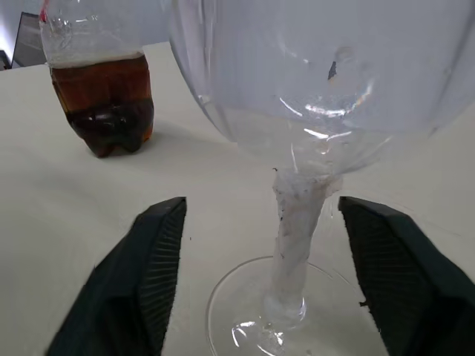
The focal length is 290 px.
is the drink @ (105, 96) less than 0.03 m across
Yes or no?
=> no
Camera stays still; the bottle @ (96, 59) moves. Right or left to be horizontally centred?
=> right
hey, quick one: which side does the drink @ (105, 96) need to scoot toward to be centred horizontally in the picture?
=> right
